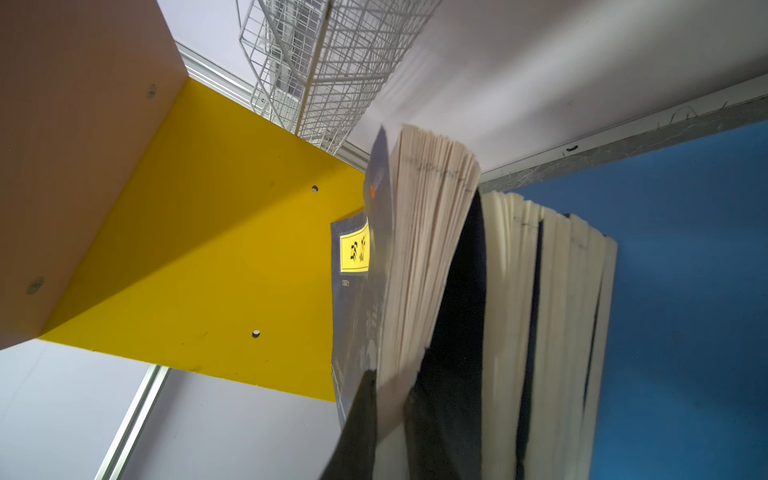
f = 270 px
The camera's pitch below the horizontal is 23°.
